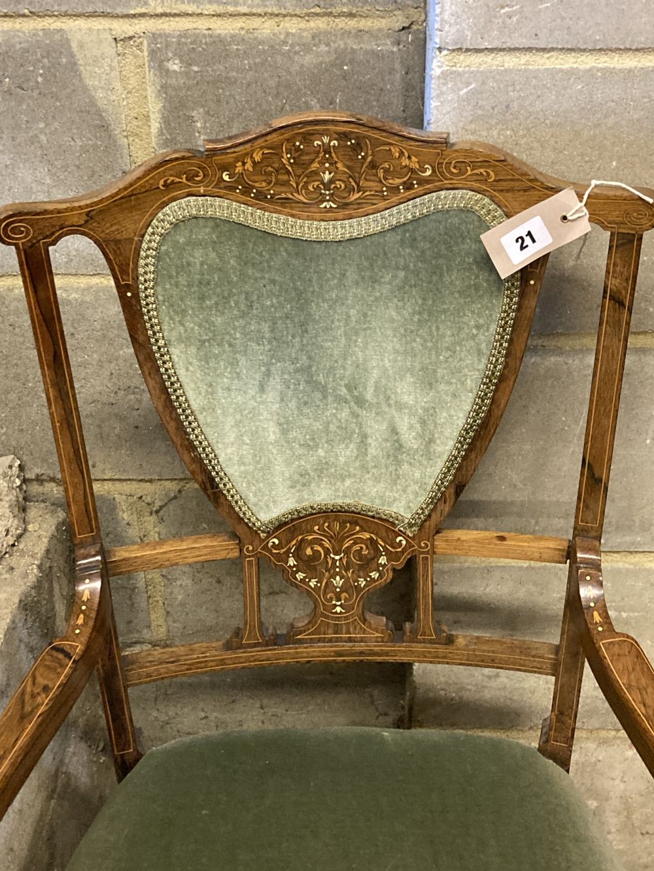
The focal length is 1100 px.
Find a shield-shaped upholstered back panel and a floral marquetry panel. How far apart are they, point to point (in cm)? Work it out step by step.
Shield-shaped upholstered back panel: at (327, 349), depth ≈ 99.9 cm
Floral marquetry panel: at (328, 170), depth ≈ 94.8 cm
Gap across the image ≈ 15.0 cm
Depth gap = 99.9 − 94.8 = 5.1 cm
Total distance = √(gap across the image² + depth gap²) = √(15.0² + 5.1²) = 15.8 cm
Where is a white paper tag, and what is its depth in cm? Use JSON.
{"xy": [533, 232], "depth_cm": 95.4}
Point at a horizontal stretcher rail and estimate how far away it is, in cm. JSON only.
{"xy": [232, 551], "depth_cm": 106.5}
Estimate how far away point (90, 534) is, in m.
1.029
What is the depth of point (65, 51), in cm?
107.8
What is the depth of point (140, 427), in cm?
122.8
